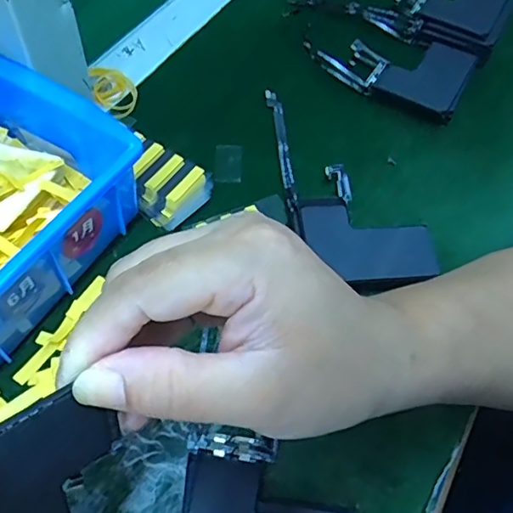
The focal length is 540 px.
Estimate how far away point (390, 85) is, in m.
0.407
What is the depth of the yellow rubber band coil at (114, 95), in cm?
38.7
